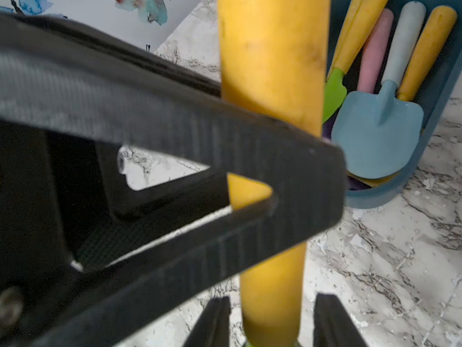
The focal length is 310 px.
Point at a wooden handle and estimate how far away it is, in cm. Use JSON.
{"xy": [443, 16], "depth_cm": 30.6}
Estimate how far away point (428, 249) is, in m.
0.250
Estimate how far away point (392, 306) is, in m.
0.242
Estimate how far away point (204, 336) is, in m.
0.077
